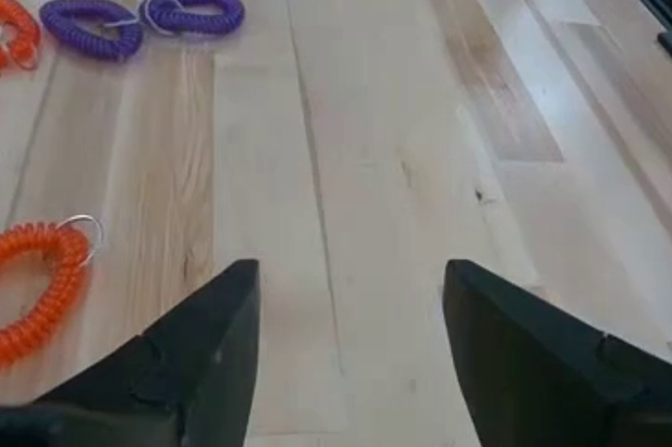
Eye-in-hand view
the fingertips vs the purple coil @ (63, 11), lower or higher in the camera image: lower
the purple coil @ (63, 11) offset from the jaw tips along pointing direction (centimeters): 23.5
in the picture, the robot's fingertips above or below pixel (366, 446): above
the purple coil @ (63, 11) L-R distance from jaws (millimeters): left: 139
